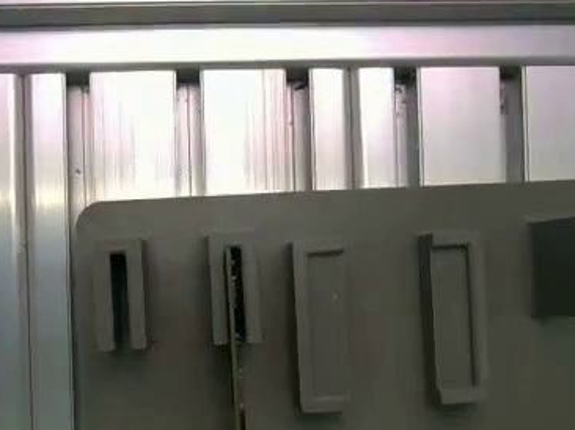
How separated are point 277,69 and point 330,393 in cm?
11.7

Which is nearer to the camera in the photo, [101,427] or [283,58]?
[101,427]

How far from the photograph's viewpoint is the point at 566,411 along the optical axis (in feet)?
0.75

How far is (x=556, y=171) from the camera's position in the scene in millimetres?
246

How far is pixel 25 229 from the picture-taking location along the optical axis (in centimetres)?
21.4

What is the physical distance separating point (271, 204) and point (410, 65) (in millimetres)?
75

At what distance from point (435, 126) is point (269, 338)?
3.92 inches

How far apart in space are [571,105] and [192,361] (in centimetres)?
16.9

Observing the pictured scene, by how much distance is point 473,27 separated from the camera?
0.25 m

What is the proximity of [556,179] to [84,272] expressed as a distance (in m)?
0.17

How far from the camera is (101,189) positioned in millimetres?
218

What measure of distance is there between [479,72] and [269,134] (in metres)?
0.08

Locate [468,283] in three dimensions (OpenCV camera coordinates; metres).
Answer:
(0.061, 0.024, 0.219)

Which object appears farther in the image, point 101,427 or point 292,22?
point 292,22

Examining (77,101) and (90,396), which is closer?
(90,396)

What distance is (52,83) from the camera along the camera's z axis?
0.22m

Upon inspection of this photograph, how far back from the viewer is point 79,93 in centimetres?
22.5

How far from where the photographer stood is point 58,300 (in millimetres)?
213

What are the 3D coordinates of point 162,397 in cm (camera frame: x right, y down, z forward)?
(-4.3, 6.3, 20.7)

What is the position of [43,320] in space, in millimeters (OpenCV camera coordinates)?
(-87, 38, 211)

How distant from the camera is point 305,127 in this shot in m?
0.23
